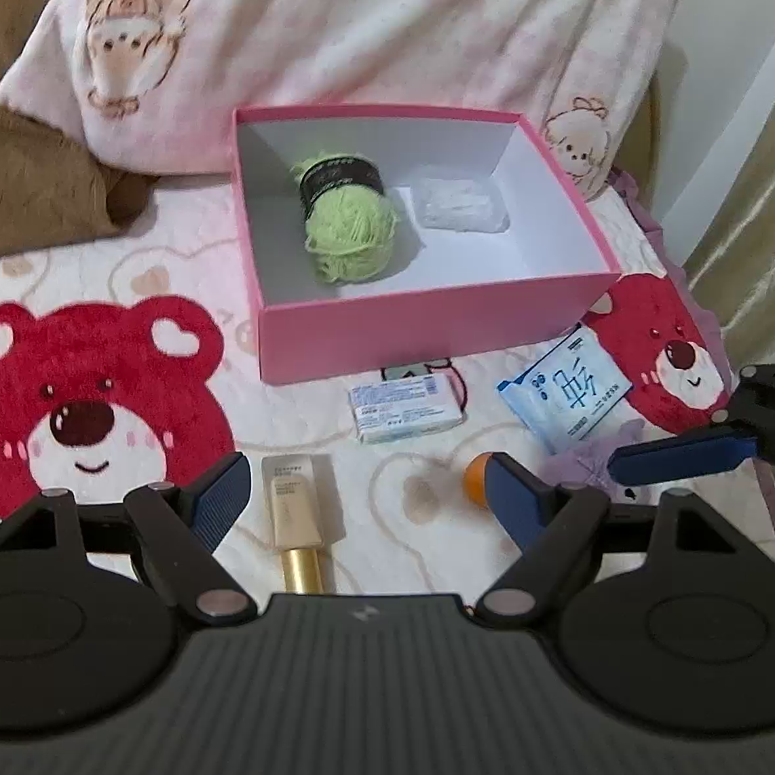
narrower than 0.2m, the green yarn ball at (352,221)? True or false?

true

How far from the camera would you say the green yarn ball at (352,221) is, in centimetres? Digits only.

38.0

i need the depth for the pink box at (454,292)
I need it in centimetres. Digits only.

31.9

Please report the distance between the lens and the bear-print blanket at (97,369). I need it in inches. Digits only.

13.5

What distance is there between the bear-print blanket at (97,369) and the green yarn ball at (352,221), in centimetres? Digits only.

23.3

